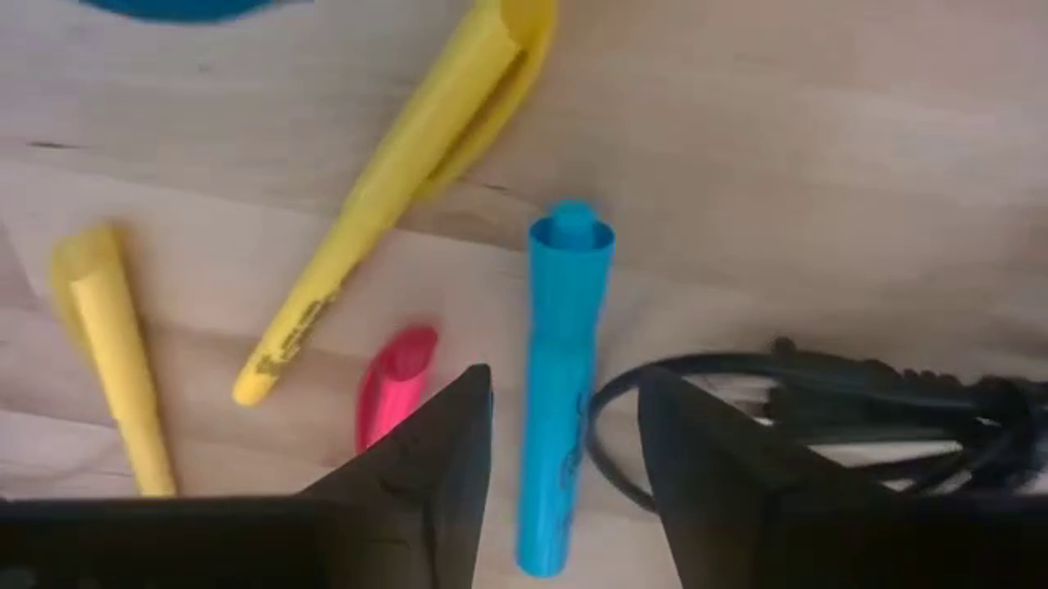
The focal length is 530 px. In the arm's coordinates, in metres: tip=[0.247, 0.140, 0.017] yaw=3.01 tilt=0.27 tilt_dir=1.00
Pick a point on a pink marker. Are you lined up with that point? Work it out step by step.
Pink marker: at (398, 370)
Where the gripper would land: (572, 351)
Offset right in the image ≈ -0.043 m
Offset up in the image ≈ -0.015 m
Image right, in the arm's axes = (cos(yaw), sin(yaw)) = (cos(3.01), sin(3.01)) = (-0.991, 0.131)
Image up, in the arm's axes = (-sin(yaw), cos(yaw)) = (-0.131, -0.991)
Move = offset right × image right + offset up × image up = -0.043 × (-0.991, 0.131) + (-0.015) × (-0.131, -0.991) = (0.045, 0.009) m
Target = tip + move = (0.247, 0.140) + (0.045, 0.009) = (0.292, 0.149) m
Distance to move = √(0.045² + 0.009²) = 0.046 m
Lined up (within 0.02 m)? 0.046 ≥ 0.02, so no
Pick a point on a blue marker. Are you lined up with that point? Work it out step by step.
Blue marker: at (573, 239)
Where the gripper would land: (572, 351)
Offset right in the image ≈ -0.001 m
Offset up in the image ≈ 0.026 m
Image right, in the arm's axes = (cos(yaw), sin(yaw)) = (cos(3.01), sin(3.01)) = (-0.991, 0.131)
Image up, in the arm's axes = (-sin(yaw), cos(yaw)) = (-0.131, -0.991)
Move = offset right × image right + offset up × image up = -0.001 × (-0.991, 0.131) + 0.026 × (-0.131, -0.991) = (-0.002, -0.026) m
Target = tip + move = (0.247, 0.140) + (-0.002, -0.026) = (0.245, 0.114) m
Distance to move = √((-0.002)² + (-0.026)²) = 0.026 m
Lined up (within 0.02 m)? 0.026 ≥ 0.02, so no
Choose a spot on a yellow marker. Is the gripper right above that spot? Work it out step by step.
Yellow marker: at (464, 103)
Where the gripper would land: (572, 351)
Offset right in the image ≈ -0.023 m
Offset up in the image ≈ 0.051 m
Image right, in the arm's axes = (cos(yaw), sin(yaw)) = (cos(3.01), sin(3.01)) = (-0.991, 0.131)
Image up, in the arm's axes = (-sin(yaw), cos(yaw)) = (-0.131, -0.991)
Move = offset right × image right + offset up × image up = -0.023 × (-0.991, 0.131) + 0.051 × (-0.131, -0.991) = (0.016, -0.054) m
Target = tip + move = (0.247, 0.140) + (0.016, -0.054) = (0.263, 0.086) m
Distance to move = √(0.016² + (-0.054)²) = 0.056 m
Lined up (within 0.02 m)? 0.056 ≥ 0.02, so no
